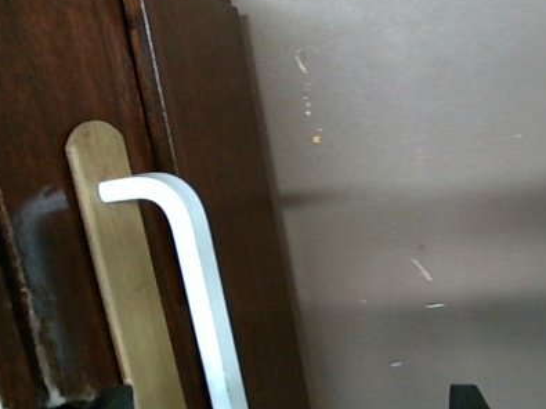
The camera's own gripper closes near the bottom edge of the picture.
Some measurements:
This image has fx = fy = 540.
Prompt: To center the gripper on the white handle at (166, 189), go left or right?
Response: left

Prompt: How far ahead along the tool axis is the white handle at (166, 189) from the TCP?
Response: 16 millimeters

